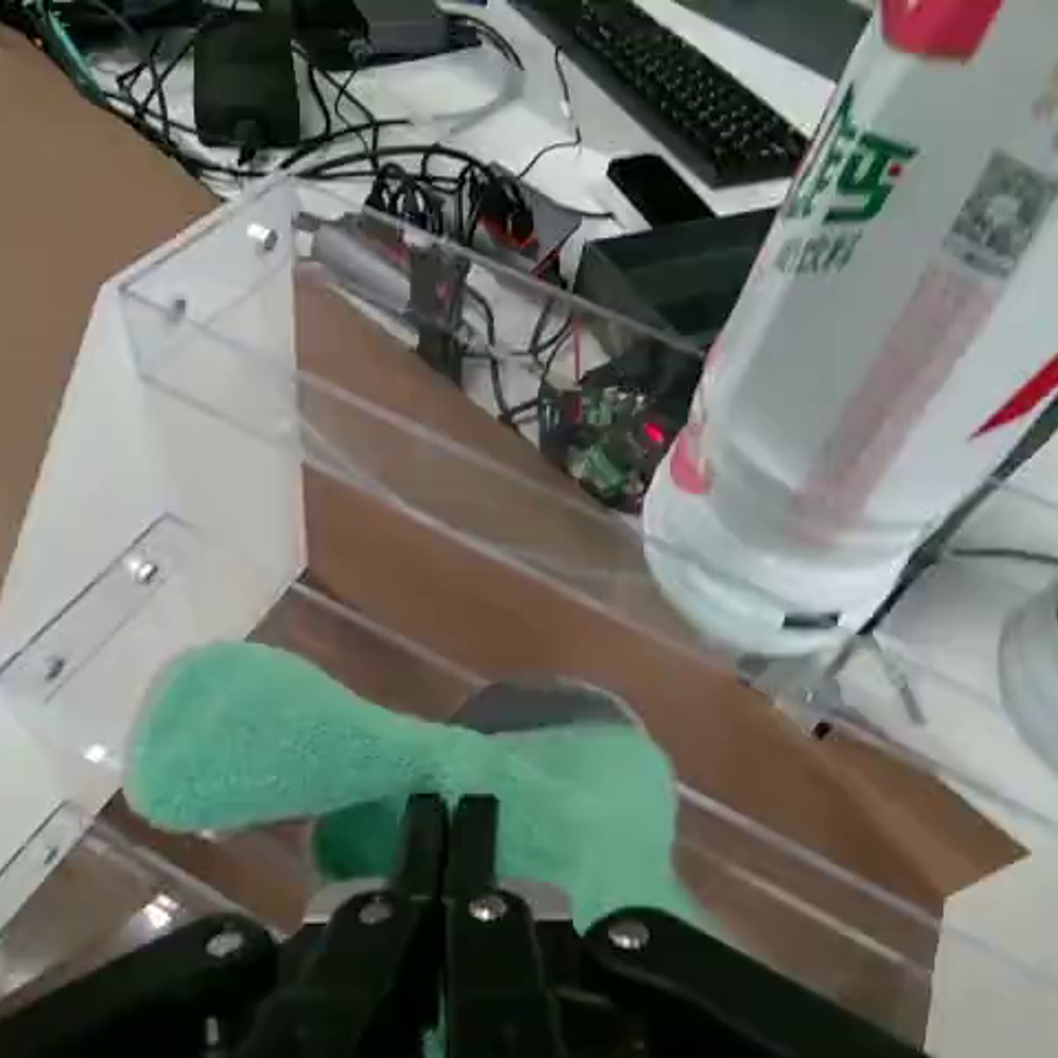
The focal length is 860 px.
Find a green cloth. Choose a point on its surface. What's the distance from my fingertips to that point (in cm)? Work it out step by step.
Where the fingertips would meet: pixel (458, 831), depth ≈ 15.6 cm
Green cloth: pixel (250, 737), depth ≈ 15.7 cm
Forward = object depth - fingertip depth = 15.7 - 15.6 = 0.1 cm
Right of the fingertips ≈ -3.8 cm
Down from the fingertips ≈ -1.7 cm
Straight-line distance = √(forward² + right² + down²) = √(0.1² + (-3.8)² + (-1.7)²) = 4.2 cm
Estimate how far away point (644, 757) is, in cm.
18.6
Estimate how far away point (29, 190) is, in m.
0.60
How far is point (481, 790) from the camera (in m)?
0.15
